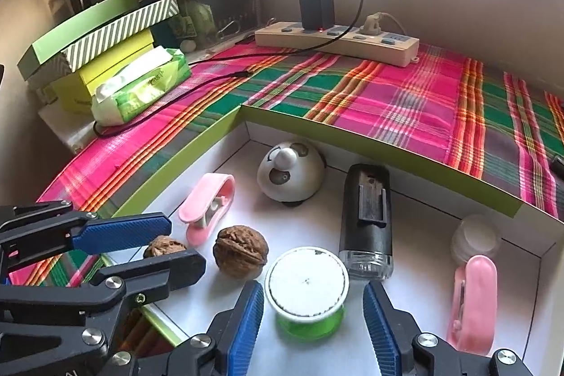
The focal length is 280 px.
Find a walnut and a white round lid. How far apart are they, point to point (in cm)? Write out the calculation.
Walnut: at (241, 248), depth ~ 13.1 cm
White round lid: at (306, 285), depth ~ 10.8 cm
Difference in the image plane ~ 3.4 cm
Depth difference = 13.1 - 10.8 = 2.3 cm
Total distance = sqrt(difference in the image plane**2 + depth difference**2) = sqrt(3.4**2 + 2.3**2) = 4.1 cm
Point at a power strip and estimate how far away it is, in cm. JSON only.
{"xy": [386, 48], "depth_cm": 29.5}
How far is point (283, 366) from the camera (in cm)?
11.8
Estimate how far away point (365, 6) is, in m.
0.389
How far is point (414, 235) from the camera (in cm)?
15.4
